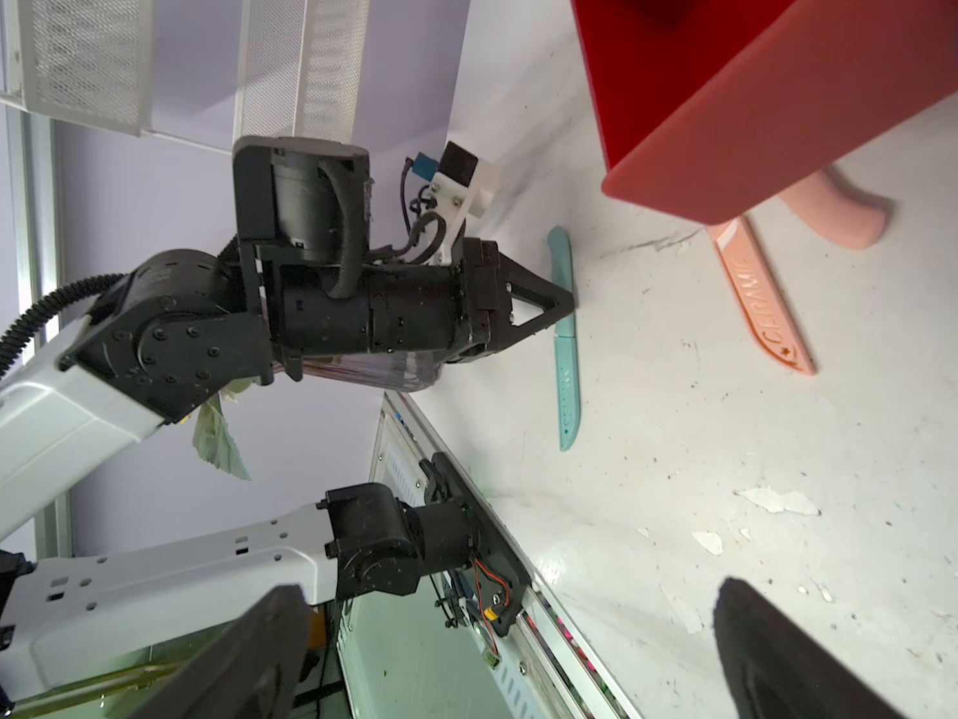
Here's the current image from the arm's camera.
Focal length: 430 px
To line the gripper up with the teal knife at [564, 355], it needs to move 47 mm to the right.
Depth-wise, along the approach, the teal knife at [564, 355] lies in front of the fingers by 256 mm.
